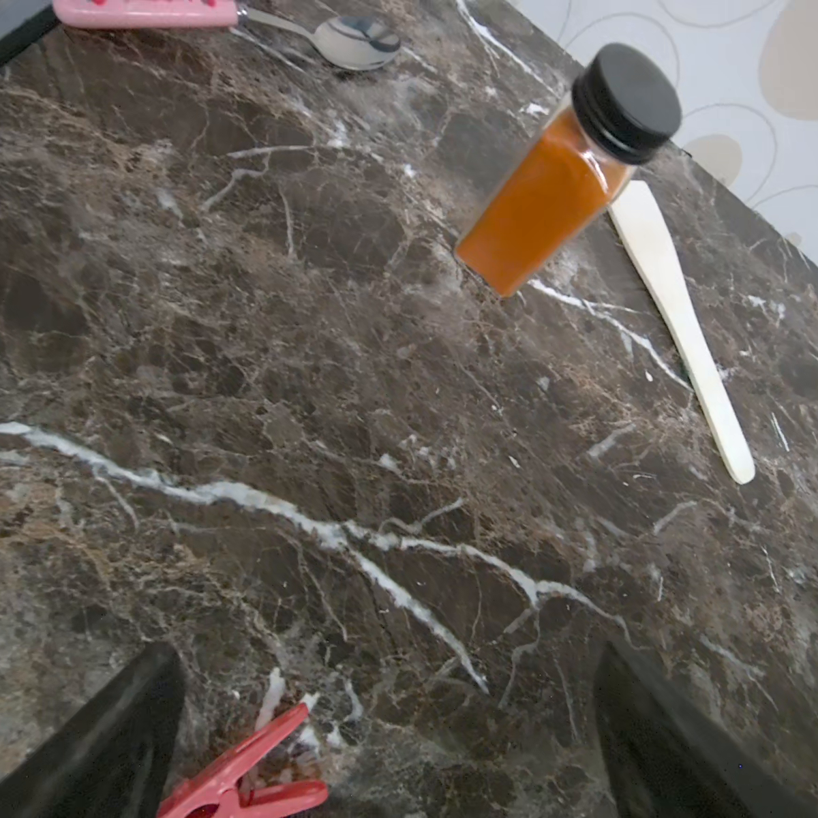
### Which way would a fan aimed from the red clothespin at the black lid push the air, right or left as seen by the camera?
right

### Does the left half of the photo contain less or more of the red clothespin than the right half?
more

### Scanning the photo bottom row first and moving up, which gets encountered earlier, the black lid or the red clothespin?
the red clothespin

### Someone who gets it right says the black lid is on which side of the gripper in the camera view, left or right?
right

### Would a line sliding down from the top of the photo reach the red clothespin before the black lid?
no

